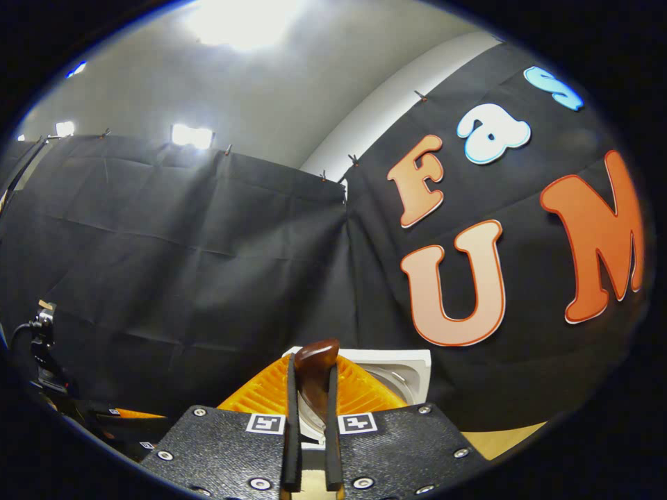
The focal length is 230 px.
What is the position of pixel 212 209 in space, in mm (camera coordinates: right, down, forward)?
(-532, -210, 863)

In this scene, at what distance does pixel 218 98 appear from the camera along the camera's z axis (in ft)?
3.943

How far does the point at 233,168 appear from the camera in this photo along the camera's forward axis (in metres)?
1.043

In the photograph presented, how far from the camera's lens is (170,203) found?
0.754 metres

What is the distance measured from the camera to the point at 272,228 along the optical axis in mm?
982

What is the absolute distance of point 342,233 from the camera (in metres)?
1.154

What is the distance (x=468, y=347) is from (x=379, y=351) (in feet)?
0.866

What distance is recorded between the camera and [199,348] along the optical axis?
0.572m

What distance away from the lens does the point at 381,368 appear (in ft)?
0.955

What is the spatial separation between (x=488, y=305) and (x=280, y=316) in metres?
0.684

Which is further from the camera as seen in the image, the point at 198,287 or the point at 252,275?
the point at 252,275

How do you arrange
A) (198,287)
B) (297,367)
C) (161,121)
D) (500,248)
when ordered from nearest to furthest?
(297,367) → (500,248) → (198,287) → (161,121)

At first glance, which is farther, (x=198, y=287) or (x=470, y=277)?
(x=198, y=287)

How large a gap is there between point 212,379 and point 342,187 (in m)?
1.385

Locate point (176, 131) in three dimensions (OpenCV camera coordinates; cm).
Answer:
(-136.4, -123.9, 133.9)

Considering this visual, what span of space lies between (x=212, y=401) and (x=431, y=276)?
84.1cm

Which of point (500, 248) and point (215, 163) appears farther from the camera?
point (215, 163)

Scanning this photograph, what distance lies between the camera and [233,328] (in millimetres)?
669

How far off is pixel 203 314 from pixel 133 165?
93.9cm

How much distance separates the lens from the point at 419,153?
0.726m

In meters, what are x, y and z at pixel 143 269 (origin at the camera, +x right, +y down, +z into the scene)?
(-0.687, 0.078, 0.586)

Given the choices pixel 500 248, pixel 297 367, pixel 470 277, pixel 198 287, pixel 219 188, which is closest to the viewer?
pixel 297 367

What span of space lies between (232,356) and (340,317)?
455 millimetres
